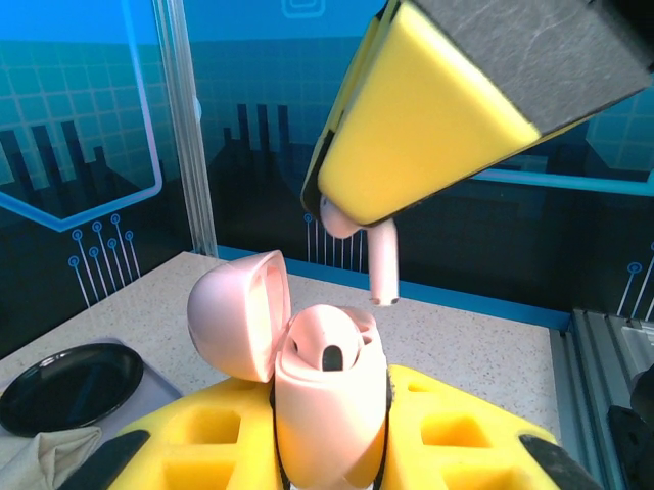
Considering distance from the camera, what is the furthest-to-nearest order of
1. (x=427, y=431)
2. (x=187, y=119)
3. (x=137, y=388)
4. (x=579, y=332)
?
(x=187, y=119), (x=579, y=332), (x=137, y=388), (x=427, y=431)

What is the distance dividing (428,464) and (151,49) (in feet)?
2.68

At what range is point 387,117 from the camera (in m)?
0.07

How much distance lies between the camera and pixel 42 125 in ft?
1.83

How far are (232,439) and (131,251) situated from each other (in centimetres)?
74.7

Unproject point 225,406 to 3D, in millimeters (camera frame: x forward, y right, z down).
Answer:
(68, -17, 28)

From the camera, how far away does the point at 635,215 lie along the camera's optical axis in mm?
554

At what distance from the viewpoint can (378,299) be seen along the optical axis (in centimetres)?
9.2

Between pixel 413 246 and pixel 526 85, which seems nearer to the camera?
pixel 526 85

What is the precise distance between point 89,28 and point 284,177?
0.38 m

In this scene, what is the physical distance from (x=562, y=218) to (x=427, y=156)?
61.7cm

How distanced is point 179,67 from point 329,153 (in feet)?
2.49

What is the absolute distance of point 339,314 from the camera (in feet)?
0.23

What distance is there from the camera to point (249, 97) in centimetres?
72.0

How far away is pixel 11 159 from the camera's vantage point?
1.737 ft

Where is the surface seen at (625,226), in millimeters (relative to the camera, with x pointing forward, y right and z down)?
(563, 428, -26)

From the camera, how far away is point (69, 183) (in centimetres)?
60.7

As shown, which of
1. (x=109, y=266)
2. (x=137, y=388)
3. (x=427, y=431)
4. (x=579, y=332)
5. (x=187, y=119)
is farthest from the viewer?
(x=187, y=119)

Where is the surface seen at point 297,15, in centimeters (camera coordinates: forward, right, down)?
(62.9, -4.6, -36.4)

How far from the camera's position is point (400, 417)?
0.213ft

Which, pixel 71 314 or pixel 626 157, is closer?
pixel 626 157

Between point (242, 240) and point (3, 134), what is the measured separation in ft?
1.47

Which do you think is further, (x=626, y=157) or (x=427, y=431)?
(x=626, y=157)
